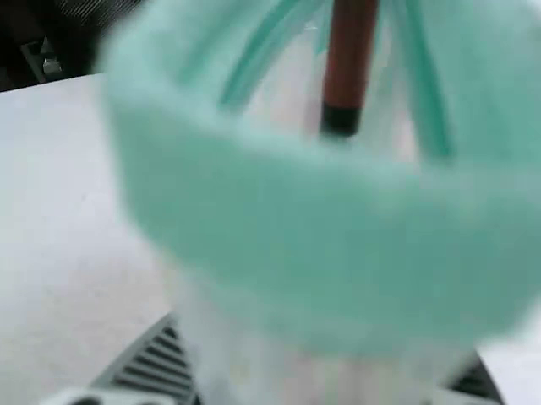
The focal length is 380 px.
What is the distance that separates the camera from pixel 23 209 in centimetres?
30.8

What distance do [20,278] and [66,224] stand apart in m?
0.05

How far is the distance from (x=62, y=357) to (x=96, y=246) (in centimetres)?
8.0

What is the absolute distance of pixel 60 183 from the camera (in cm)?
32.5

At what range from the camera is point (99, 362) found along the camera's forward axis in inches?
8.91

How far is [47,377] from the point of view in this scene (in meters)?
0.22

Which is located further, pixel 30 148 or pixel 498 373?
pixel 30 148

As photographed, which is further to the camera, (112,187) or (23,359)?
(112,187)

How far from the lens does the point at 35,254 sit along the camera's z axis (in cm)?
28.0

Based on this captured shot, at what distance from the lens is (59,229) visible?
11.55 inches

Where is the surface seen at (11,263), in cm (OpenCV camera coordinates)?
(-18.7, 4.3, 27.6)

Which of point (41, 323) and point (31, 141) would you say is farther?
point (31, 141)

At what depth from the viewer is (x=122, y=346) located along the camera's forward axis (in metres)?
0.23

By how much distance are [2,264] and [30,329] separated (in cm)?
6.4

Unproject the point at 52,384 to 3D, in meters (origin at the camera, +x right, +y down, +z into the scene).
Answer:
(-0.126, 0.104, 0.220)

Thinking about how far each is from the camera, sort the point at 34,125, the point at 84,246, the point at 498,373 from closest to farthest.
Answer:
the point at 498,373 < the point at 84,246 < the point at 34,125

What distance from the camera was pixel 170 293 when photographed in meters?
0.25

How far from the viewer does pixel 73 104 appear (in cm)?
39.7

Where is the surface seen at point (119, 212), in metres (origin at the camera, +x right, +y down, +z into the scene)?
(-0.119, 0.006, 0.302)

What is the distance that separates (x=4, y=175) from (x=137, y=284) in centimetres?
18.0

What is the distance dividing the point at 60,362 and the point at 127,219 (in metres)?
0.11

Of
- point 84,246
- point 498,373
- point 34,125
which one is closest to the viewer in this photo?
point 498,373
